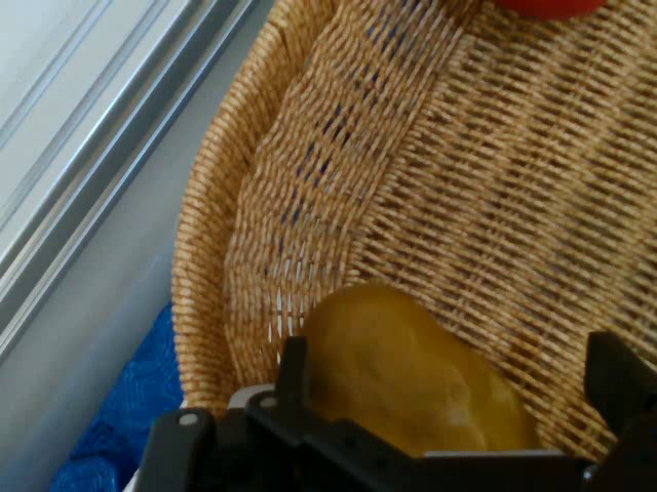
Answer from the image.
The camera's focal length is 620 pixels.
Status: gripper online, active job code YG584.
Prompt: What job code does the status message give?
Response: The active job code is YG584.

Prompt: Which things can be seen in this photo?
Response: A wicker basket, a yellowish-brown rounded object, part of a red object, a black gripper, a silvery ridged surface and some blue material.

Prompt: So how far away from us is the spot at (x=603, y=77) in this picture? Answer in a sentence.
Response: The camera is separated from the spot at (x=603, y=77) by 25.5 cm.

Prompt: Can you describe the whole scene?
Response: A woven tan wicker basket fills most of the view, with a smooth yellowish-brown, rounded object in it near the black gripper. Part of a red object shows at the top edge. To the left are pale and silvery ridged surfaces, with something bright blue below them.

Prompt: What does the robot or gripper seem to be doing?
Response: It seems to be picking up or putting down a yellowish-brown object in a wicker basket.

